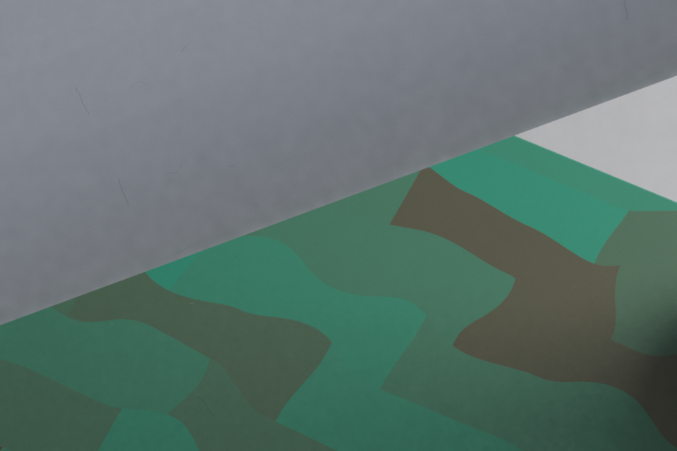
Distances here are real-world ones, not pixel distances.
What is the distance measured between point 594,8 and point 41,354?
0.451 m

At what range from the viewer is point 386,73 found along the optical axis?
0.695 ft

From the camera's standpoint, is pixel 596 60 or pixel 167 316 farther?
pixel 167 316

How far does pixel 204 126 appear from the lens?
21.3 cm

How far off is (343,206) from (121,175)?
43.1cm

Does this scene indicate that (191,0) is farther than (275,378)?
No

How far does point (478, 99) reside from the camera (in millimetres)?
219

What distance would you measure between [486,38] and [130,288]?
438mm

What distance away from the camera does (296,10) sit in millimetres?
209

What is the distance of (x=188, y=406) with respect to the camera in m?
0.596

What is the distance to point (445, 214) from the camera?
25.24 inches

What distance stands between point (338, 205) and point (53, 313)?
0.497 ft

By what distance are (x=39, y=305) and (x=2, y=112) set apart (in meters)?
0.044

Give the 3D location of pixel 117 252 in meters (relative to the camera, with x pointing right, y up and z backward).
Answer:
(-0.040, -0.005, -0.227)

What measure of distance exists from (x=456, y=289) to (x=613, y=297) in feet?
0.251

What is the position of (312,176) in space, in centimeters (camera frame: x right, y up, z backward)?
(-0.5, 0.9, -22.4)

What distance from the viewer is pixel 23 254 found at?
22.1cm

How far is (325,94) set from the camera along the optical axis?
21.2cm

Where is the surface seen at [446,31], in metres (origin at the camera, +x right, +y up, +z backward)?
(0.018, 0.032, -0.210)

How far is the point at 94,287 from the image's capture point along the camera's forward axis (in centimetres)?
24.0

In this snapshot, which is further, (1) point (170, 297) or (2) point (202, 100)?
(1) point (170, 297)
